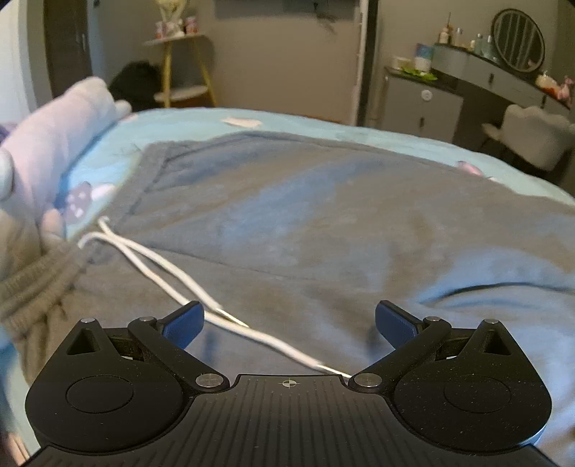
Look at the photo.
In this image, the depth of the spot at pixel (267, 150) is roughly 0.314 m.
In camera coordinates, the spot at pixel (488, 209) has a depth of 0.281 m.
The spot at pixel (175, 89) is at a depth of 1.536 m.
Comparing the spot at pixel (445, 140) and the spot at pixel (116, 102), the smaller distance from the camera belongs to the spot at pixel (116, 102).
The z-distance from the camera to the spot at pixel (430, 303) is 0.172 m.
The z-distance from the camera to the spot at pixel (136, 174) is 0.273 m.
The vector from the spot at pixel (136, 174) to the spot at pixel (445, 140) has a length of 1.374 m.
